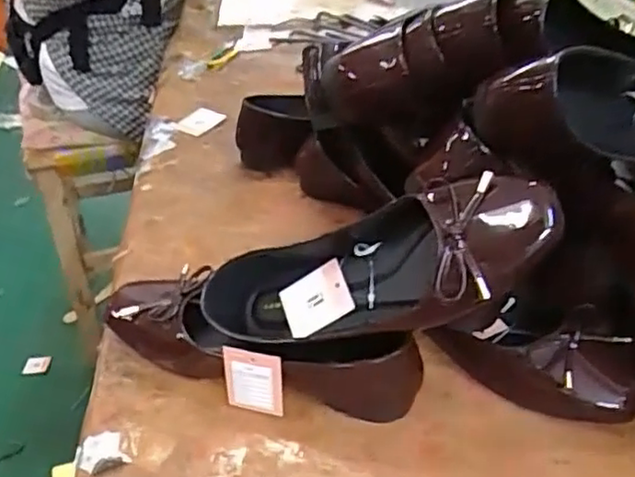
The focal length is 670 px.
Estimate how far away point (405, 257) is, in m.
0.396
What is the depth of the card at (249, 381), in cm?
44.5
